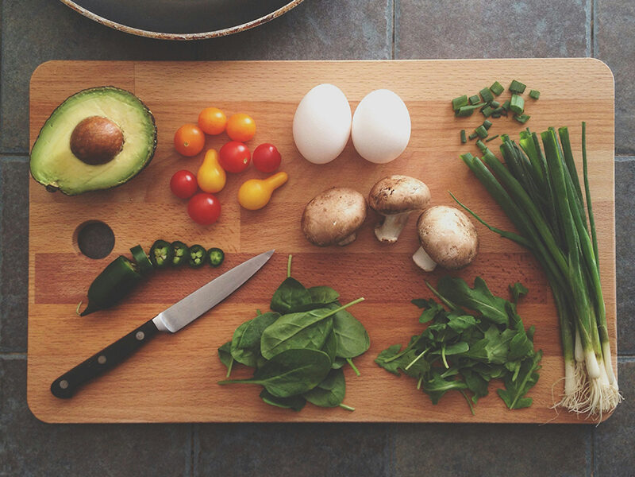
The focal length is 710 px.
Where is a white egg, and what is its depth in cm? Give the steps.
Location: (322, 124)
Edge pixels: (315, 163), (329, 84)
Apparent size = sqrt((329 - 315)**2 + (163 - 84)**2) = 80 px
Actual size ~ 5.7 cm
Depth = focal length * actual size / apparent size = 710 * 5.7 / 80 = 50.6 cm
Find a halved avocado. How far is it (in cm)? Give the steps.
Location: (94, 141)
Edge pixels: (32, 173), (151, 113)
Apparent size = sqrt((151 - 32)**2 + (173 - 113)**2) = 133 px
Actual size ~ 9.4 cm
Depth = focal length * actual size / apparent size = 710 * 9.4 / 133 = 50.2 cm
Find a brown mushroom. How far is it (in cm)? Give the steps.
Location: (397, 203)
Edge pixels: (377, 238), (413, 177)
Apparent size = sqrt((413 - 377)**2 + (238 - 177)**2) = 71 px
Actual size ~ 5.1 cm
Depth = focal length * actual size / apparent size = 710 * 5.1 / 71 = 51.0 cm
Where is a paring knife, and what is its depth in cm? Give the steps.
Location: (159, 323)
Edge pixels: (52, 392), (273, 250)
Apparent size = sqrt((273 - 52)**2 + (392 - 250)**2) = 263 px
Actual size ~ 19.6 cm
Depth = focal length * actual size / apparent size = 710 * 19.6 / 263 = 52.9 cm
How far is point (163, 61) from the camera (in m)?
0.54
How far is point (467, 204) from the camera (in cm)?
54.3
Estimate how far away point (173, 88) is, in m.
0.54
